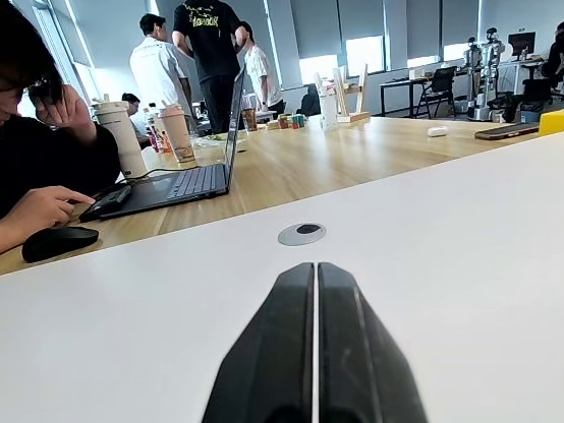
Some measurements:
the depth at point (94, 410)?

about 191mm

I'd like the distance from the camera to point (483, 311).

about 200mm

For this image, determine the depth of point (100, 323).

about 273mm

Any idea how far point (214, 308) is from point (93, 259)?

about 226mm

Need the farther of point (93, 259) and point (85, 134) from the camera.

point (85, 134)

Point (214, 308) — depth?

about 262mm

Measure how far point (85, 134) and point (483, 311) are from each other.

about 864mm

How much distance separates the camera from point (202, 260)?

about 344mm

